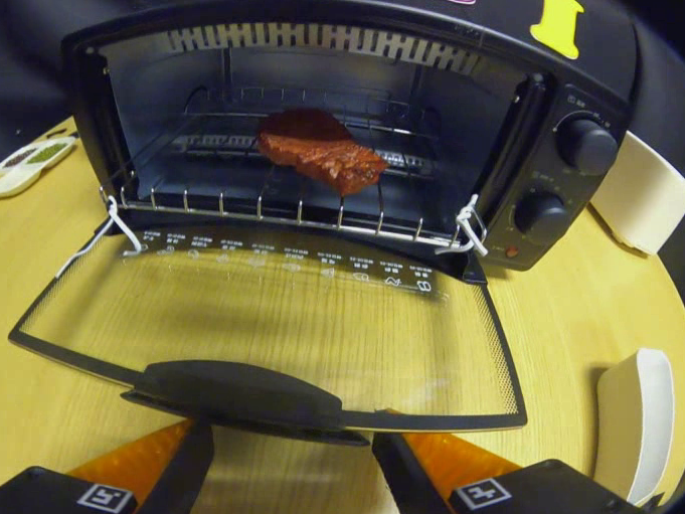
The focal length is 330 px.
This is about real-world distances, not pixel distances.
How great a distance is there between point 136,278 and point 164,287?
0.083ft

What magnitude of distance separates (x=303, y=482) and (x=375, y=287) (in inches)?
5.74

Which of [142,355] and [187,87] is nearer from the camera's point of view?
[142,355]

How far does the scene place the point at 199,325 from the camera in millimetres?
178

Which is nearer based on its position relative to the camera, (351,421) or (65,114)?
(351,421)

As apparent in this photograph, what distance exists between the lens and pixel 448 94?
253 mm

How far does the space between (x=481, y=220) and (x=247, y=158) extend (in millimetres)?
196

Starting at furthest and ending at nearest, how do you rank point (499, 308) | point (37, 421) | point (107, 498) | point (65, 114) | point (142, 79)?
point (65, 114), point (499, 308), point (142, 79), point (37, 421), point (107, 498)

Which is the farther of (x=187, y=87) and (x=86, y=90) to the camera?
(x=187, y=87)

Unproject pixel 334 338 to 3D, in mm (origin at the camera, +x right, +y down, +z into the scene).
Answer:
(-4, 54, 188)

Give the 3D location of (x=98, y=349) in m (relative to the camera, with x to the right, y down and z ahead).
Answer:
(-0.146, 0.062, 0.151)

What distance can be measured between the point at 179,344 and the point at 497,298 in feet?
0.741

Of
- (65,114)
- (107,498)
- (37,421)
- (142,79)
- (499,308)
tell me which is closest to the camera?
(107,498)

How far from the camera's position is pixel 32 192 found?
0.251m

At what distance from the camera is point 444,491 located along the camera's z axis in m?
0.070

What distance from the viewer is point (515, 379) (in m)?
0.180

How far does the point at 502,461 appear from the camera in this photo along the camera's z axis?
0.084m

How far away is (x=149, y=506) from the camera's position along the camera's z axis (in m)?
0.051

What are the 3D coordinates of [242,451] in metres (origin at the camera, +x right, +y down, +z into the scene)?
(-0.046, 0.110, 0.131)

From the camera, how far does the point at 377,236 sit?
0.648ft

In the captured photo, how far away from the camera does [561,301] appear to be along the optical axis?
0.808 feet

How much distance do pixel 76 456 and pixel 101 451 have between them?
0.019 meters

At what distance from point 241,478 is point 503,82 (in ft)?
0.915
